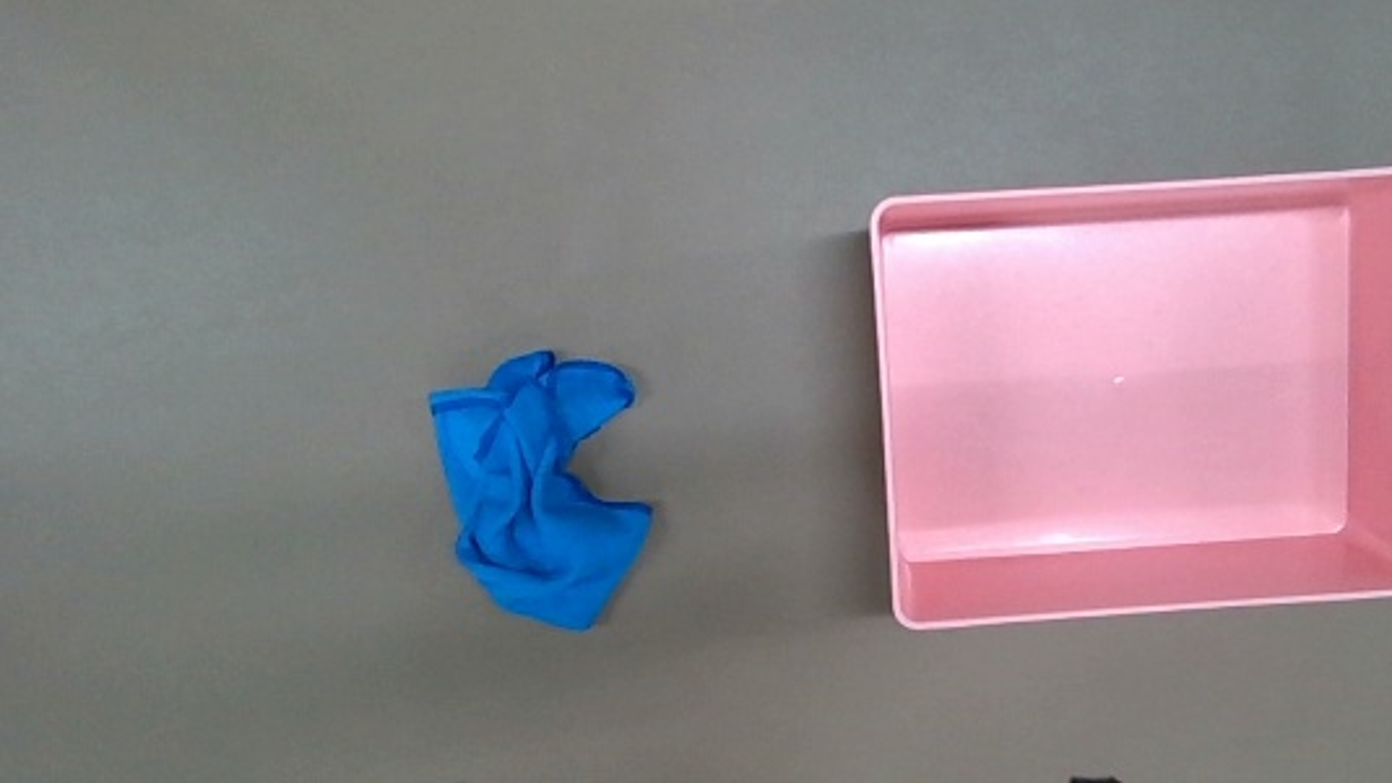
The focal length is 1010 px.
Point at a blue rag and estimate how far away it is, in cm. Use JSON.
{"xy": [542, 490], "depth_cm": 61.8}
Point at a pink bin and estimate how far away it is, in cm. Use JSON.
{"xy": [1161, 589], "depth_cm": 59.0}
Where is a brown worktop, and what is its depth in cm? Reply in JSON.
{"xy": [781, 37], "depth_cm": 60.8}
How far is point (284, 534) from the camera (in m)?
0.660
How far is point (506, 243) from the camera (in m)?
0.630
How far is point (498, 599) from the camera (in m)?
0.641
